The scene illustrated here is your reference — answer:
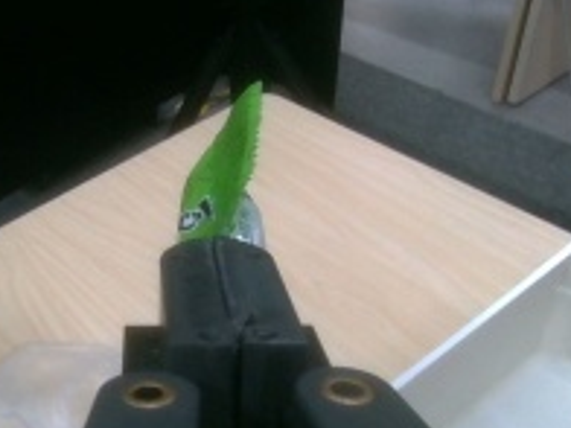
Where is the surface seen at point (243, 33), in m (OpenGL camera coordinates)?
(-0.109, 0.440, -1.581)

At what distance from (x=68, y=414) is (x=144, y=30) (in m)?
1.288

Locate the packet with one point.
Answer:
(217, 173)

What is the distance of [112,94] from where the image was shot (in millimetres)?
1479

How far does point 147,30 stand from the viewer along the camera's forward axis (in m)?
1.456

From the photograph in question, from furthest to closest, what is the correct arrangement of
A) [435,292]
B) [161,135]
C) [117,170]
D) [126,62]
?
[161,135] > [126,62] > [117,170] > [435,292]

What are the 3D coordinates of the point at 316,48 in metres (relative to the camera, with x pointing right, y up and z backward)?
(0.064, 0.393, -1.572)

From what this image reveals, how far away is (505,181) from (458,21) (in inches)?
32.97

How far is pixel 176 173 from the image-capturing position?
0.589 metres

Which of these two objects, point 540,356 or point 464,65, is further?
point 464,65

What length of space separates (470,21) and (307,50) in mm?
903

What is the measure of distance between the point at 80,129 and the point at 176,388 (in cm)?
149.5

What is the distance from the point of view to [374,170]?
58.5cm

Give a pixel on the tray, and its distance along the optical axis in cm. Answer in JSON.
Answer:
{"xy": [557, 379], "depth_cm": 41.4}

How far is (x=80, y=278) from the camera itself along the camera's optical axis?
0.485 metres

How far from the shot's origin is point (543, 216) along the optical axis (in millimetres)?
1547

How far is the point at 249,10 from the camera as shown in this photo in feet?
5.067

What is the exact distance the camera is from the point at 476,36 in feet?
7.175

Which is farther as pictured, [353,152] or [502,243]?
[353,152]
